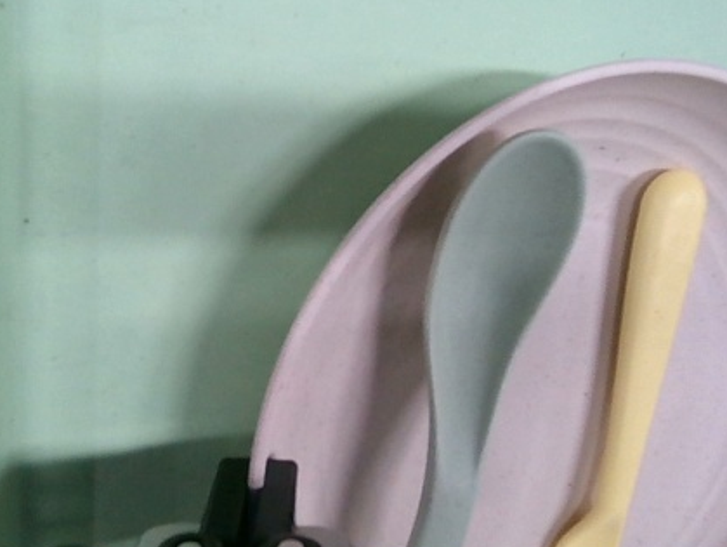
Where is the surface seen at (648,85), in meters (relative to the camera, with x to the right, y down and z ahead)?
(0.060, -0.040, 0.149)

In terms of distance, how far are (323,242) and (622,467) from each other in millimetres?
105

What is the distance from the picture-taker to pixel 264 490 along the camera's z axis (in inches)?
5.65

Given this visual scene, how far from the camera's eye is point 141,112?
0.133 meters

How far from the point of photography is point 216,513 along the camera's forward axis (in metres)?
0.132

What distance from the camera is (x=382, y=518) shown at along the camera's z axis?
6.61 inches

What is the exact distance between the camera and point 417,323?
16.0 centimetres

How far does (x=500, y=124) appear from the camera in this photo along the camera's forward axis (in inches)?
5.77

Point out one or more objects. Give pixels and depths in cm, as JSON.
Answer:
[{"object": "fork", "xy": [632, 388], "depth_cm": 18.6}, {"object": "tray", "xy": [174, 75], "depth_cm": 13.7}]

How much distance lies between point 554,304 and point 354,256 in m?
0.064

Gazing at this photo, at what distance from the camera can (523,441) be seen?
0.604 ft

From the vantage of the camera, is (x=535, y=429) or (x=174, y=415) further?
(x=535, y=429)

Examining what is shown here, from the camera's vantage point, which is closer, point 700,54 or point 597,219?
point 597,219

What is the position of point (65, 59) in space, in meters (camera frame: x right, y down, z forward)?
(-0.058, -0.041, 0.125)

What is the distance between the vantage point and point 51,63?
4.87 inches

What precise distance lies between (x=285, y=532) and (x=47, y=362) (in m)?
0.060

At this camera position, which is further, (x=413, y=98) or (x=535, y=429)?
(x=535, y=429)

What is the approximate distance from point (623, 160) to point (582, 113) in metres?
0.023
